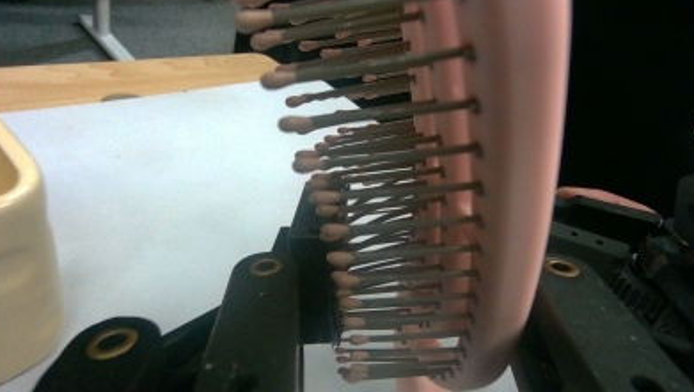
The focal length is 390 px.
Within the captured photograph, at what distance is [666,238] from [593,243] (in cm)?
2.7

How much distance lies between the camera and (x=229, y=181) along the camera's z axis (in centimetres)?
32.9

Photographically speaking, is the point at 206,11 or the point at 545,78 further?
the point at 206,11

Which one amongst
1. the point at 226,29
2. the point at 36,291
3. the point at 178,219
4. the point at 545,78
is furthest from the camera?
the point at 226,29

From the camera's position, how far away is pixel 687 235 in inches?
5.76

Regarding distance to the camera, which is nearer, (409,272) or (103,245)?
(409,272)

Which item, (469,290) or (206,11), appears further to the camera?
(206,11)

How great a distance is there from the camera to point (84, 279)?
0.742 feet

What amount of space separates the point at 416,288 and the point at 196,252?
22.6 centimetres

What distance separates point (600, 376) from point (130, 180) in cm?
31.4

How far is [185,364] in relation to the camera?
65 mm

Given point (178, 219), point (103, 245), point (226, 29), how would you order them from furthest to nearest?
1. point (226, 29)
2. point (178, 219)
3. point (103, 245)

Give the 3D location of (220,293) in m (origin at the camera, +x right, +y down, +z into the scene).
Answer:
(-0.081, 0.063, 0.251)

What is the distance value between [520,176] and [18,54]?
1740mm

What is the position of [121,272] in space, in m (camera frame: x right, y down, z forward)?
(-0.137, 0.047, 0.237)

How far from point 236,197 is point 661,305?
277 mm

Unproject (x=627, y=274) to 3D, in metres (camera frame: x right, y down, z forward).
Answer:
(0.112, 0.031, 0.151)

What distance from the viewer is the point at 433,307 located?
2.87 inches

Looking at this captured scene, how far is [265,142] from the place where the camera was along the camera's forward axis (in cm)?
38.7

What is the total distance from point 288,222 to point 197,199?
72 mm

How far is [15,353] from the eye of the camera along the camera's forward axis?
0.17 m

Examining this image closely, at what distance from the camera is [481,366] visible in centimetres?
7.3

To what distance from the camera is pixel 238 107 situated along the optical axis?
418mm
